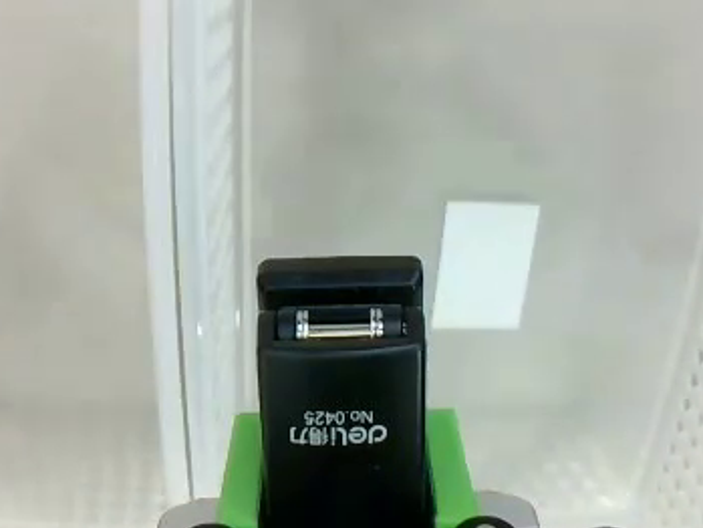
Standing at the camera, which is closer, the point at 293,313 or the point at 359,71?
the point at 293,313

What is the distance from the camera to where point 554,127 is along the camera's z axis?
0.249 metres

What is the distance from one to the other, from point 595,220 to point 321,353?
0.601 ft

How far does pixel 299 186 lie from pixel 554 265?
0.101 meters

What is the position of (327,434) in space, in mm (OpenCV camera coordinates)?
(-4, 27, 112)

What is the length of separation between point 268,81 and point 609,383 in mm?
186

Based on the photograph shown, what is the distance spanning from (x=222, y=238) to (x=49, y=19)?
3.61 inches

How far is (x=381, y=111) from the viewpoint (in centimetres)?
24.0

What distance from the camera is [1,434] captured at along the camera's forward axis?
27.2 cm

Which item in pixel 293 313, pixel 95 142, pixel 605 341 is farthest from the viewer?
pixel 605 341

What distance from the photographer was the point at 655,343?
290 mm

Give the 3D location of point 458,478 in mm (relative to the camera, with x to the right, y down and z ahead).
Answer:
(18, 36, 119)

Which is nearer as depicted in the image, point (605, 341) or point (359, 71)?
point (359, 71)

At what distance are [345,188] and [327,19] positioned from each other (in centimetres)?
5.8

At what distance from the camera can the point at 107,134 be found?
23.0cm

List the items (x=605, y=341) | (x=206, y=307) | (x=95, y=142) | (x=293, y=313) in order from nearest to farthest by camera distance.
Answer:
(x=293, y=313) → (x=206, y=307) → (x=95, y=142) → (x=605, y=341)

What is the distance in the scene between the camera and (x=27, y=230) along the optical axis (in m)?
0.240

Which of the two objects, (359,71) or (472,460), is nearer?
(359,71)

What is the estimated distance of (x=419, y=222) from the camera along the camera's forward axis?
0.843 ft

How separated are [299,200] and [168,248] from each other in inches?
3.28

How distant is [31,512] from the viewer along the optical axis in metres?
0.288

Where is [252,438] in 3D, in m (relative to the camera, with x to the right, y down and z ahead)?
(-0.018, 0.033, 0.134)

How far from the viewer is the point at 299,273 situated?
127 mm
